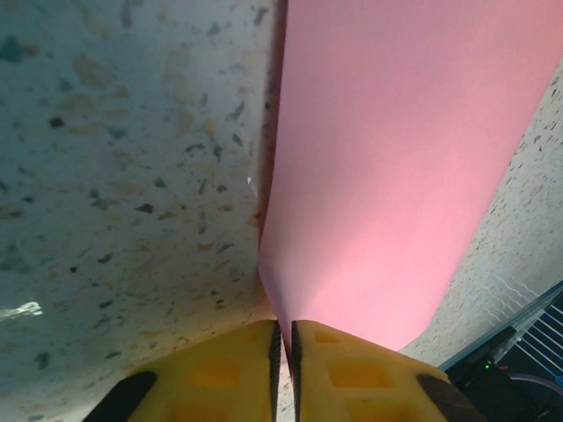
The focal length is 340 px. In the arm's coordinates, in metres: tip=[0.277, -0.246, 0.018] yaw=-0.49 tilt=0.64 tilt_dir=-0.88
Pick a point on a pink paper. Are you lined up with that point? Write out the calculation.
Pink paper: pixel (411, 97)
Where the gripper would land if lowered straight down: (274, 319)
Gap right in the image ≈ 0.040 m
Gap up in the image ≈ 0.055 m
Image right, in the arm's axes = (cos(yaw), sin(yaw)) = (cos(-0.49), sin(-0.49)) = (0.882, -0.471)
Image up, in the arm's axes = (-sin(yaw), cos(yaw)) = (0.471, 0.882)
Move = gap right * image right + gap up * image up = 0.040 * (0.882, -0.471) + 0.055 * (0.471, 0.882) = (0.061, 0.030) m
Goal = tip + move = (0.277, -0.246) + (0.061, 0.030) = (0.338, -0.216) m
Distance to move = sqrt(0.061^2 + 0.030^2) = 0.068 m
Lined up (within 0.02 m)? 0.068 >= 0.02, so no
